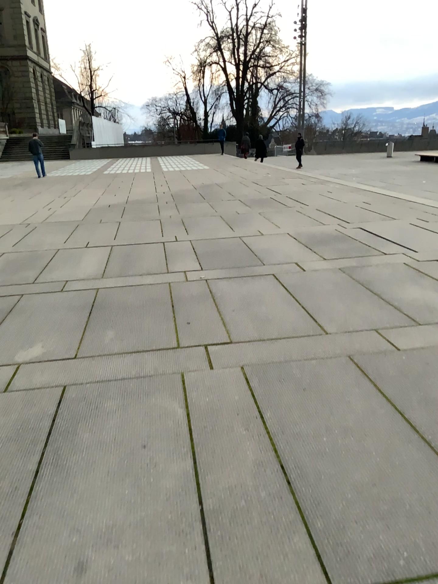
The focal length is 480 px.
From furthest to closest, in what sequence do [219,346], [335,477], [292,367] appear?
1. [219,346]
2. [292,367]
3. [335,477]

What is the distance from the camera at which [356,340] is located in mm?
3590

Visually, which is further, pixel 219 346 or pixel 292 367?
pixel 219 346

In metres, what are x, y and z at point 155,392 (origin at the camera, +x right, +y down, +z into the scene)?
(-0.39, 0.65, 2.96)

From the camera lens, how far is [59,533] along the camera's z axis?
6.32 ft

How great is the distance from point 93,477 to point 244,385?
3.58 ft

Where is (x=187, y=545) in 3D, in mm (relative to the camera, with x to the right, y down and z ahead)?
(-118, 988, 1841)

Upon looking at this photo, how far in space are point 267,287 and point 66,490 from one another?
3075 mm

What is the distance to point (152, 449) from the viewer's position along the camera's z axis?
242 centimetres

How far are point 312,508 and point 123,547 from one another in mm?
769

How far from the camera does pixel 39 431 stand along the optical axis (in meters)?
2.61

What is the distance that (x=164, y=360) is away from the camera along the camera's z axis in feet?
11.1

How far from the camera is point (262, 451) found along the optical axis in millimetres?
2363

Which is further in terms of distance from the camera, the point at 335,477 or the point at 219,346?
the point at 219,346

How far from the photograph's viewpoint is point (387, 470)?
2.20 m

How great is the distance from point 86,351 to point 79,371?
1.06 ft

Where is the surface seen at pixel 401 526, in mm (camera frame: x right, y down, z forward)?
(714, 940, 1883)

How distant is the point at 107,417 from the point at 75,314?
70.8 inches

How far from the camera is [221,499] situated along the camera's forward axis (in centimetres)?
206

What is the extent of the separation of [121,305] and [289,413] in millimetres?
2278

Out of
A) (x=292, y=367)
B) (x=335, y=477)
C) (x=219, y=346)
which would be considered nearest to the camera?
(x=335, y=477)

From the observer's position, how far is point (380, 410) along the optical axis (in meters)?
2.66
